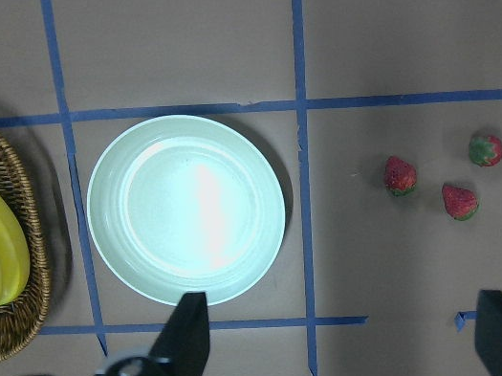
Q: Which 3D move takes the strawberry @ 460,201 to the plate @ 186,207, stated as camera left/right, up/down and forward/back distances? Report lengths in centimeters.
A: 27.3 cm left, 0.6 cm down, 2.4 cm forward
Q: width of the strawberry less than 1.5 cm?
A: no
